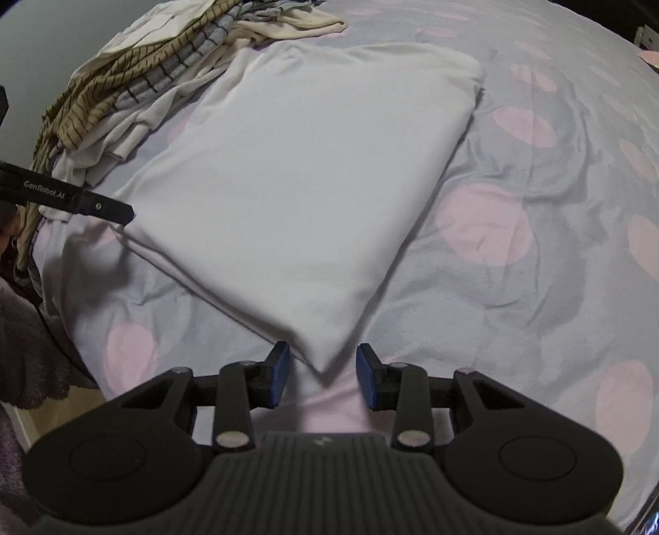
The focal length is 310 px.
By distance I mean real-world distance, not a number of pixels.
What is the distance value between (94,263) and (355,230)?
0.760ft

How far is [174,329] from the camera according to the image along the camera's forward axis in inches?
7.12

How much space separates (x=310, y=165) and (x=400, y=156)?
2.49 inches

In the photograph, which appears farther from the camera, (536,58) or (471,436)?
(536,58)

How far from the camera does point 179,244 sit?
189 mm

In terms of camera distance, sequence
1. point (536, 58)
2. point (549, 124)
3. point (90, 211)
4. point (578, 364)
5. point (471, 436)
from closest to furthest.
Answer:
point (471, 436) → point (578, 364) → point (90, 211) → point (549, 124) → point (536, 58)

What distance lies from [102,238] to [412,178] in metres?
0.27

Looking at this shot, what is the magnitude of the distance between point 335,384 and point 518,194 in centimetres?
17.7

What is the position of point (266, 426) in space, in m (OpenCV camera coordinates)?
(-0.032, 0.076, 0.143)

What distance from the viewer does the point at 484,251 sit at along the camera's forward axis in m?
0.17

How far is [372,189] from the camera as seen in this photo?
0.19 metres

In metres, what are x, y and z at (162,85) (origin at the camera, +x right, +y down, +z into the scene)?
(-0.206, -0.239, 0.287)

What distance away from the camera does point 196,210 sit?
0.664ft

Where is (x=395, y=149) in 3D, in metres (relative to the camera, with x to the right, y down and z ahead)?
(0.048, -0.092, 0.204)

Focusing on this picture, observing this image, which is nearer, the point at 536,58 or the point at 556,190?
the point at 556,190

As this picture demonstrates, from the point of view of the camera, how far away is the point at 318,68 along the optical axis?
0.875 ft

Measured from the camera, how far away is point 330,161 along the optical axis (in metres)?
0.21

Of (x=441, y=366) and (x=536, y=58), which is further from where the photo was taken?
(x=536, y=58)

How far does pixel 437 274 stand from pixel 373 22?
490 millimetres

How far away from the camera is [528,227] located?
0.555ft

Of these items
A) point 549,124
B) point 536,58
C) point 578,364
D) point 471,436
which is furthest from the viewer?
point 536,58

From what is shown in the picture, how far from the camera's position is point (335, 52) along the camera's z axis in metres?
0.27

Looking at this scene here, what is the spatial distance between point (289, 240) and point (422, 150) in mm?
116
